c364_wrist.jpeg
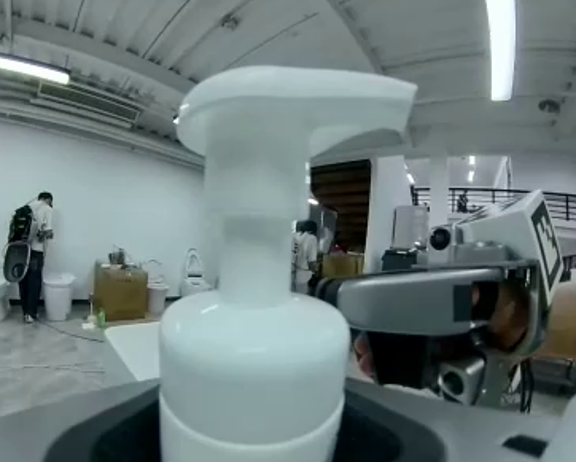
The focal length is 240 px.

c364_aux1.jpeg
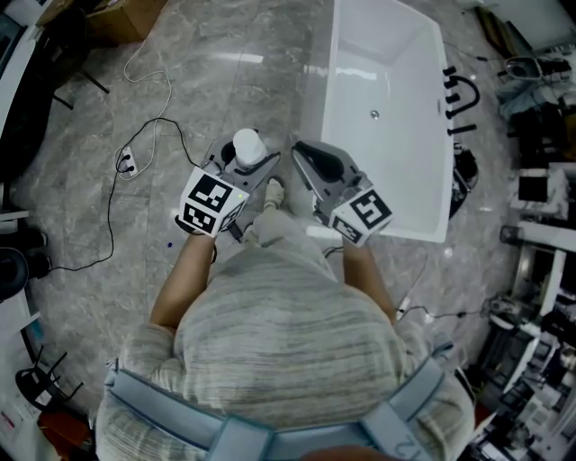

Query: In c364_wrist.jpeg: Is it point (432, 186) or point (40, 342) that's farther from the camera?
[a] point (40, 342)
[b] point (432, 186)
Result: [b]
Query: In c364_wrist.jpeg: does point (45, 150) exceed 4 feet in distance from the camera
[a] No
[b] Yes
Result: [b]
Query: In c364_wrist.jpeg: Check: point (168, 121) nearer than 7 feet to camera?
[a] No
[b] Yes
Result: [a]
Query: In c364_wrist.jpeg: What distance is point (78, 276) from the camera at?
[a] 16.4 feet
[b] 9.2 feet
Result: [b]
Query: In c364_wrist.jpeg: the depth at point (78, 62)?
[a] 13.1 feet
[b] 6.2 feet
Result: [b]
